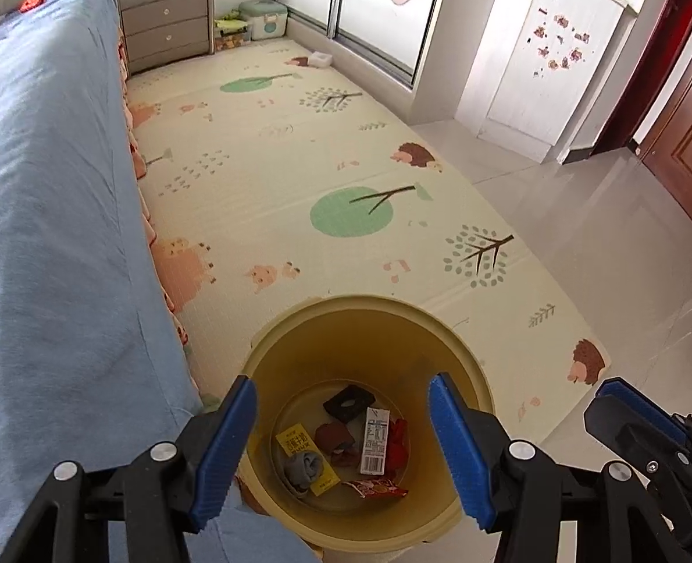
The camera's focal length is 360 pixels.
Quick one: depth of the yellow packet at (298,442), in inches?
20.4

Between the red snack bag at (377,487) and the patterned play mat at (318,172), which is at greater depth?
patterned play mat

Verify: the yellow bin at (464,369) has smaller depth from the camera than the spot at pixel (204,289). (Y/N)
Y

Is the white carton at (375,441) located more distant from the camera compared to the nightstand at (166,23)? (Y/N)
N

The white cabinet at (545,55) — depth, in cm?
83.2

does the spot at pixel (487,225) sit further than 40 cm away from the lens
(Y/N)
Y

